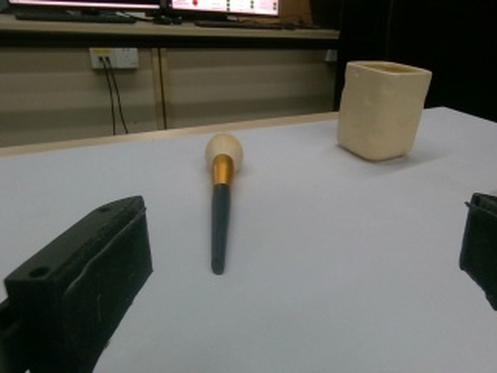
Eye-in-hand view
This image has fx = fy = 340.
If the robot visits the glossy gold metal ferrule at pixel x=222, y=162 first and then the cup, which way does it travel between them, left or right? Answer in JSON.
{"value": "right"}
Would the right arm have the shorter reach to the cup, if arms stood at the photo's left and right edges? Answer in JSON.
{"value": "yes"}
